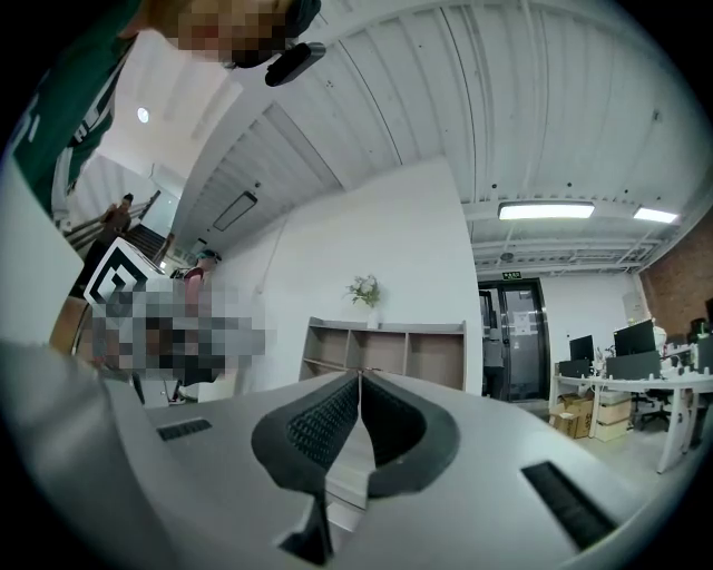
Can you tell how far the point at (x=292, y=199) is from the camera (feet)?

Roughly 6.6 feet from the viewpoint.

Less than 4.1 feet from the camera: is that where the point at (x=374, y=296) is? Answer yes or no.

yes

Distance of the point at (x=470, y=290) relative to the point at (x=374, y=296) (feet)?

Straight line: 1.7 feet.

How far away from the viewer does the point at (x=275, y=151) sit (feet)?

The camera is 4.6 feet from the point at (x=275, y=151).

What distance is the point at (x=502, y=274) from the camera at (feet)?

Its depth is about 7.4 feet.

